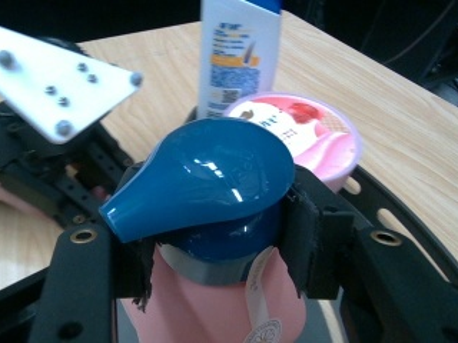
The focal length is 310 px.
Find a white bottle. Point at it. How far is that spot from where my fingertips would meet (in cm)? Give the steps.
Where the fingertips would meet: pixel (208, 188), depth ≈ 11.2 cm
White bottle: pixel (241, 22), depth ≈ 20.4 cm
Ahead = object depth − fingertip depth = 20.4 − 11.2 = 9.2 cm
Right of the fingertips ≈ 2.9 cm
Down from the fingertips ≈ -10.5 cm
Straight-line distance = √(ahead² + right² + down²) = √(9.2² + 2.9² + (-10.5)²) = 14.3 cm
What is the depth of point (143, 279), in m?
0.079
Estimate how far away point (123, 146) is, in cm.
31.2
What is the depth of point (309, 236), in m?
0.076
